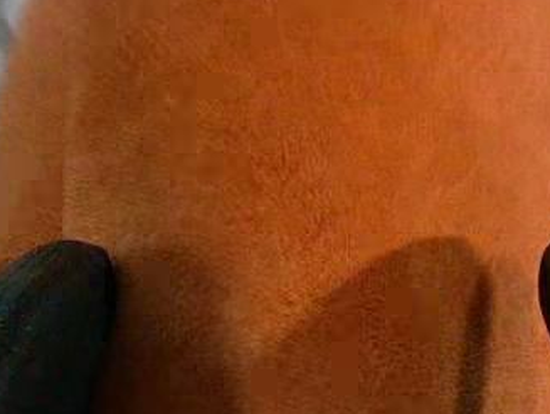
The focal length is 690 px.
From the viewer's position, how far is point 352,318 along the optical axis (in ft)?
0.32

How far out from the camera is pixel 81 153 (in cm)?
10.5

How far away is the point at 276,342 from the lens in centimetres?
9.2

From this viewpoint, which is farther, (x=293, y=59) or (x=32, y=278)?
(x=293, y=59)

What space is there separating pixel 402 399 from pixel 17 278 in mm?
55

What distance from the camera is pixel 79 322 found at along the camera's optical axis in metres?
0.09

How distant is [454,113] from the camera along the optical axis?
4.78 inches

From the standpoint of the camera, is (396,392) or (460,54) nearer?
(396,392)

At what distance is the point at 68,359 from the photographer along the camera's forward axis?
8.1 centimetres

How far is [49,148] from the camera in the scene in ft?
0.36

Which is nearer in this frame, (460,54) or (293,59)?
(293,59)

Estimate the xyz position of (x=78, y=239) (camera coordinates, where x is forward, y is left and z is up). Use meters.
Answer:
(0.101, 0.029, -0.005)

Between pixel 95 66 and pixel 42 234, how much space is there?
2.8 cm

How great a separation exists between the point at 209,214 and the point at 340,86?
0.03m

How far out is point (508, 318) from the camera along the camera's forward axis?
0.368 feet

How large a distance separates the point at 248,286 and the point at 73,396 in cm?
2.6

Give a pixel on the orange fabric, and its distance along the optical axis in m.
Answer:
(312,142), 0.103 m

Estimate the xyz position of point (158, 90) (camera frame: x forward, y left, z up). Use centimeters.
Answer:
(10.3, 1.8, 1.8)
